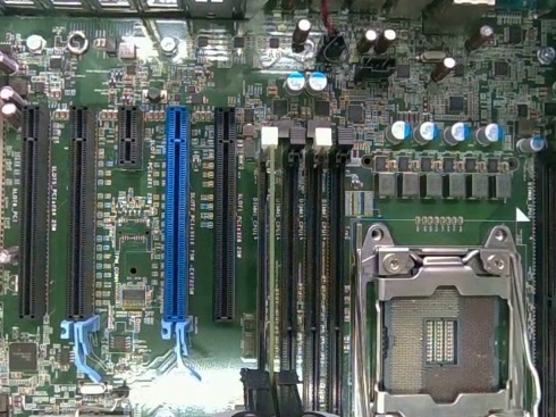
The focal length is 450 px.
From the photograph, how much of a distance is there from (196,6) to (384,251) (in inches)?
5.21

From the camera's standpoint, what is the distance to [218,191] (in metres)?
0.193

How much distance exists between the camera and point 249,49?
0.656ft

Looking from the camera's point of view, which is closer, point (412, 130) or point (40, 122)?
point (40, 122)

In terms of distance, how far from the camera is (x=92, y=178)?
0.190m

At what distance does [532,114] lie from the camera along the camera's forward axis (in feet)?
0.690

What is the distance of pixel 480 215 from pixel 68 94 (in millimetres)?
191

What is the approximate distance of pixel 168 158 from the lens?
0.614 feet

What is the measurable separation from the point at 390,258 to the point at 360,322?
31 mm

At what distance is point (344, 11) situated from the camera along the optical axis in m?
0.203

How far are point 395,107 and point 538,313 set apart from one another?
0.370 ft

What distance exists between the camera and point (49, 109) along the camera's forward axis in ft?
0.624

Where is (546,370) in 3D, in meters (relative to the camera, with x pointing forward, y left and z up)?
(0.203, -0.119, -0.072)

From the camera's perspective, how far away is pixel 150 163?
7.61 inches

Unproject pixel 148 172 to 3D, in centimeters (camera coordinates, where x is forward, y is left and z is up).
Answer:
(19.3, 5.7, 1.6)

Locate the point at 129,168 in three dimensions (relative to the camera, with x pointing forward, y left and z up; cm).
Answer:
(19.0, 6.4, 1.7)

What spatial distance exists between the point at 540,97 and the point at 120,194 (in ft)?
0.639

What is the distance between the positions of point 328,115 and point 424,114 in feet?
0.144

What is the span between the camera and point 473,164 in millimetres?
206
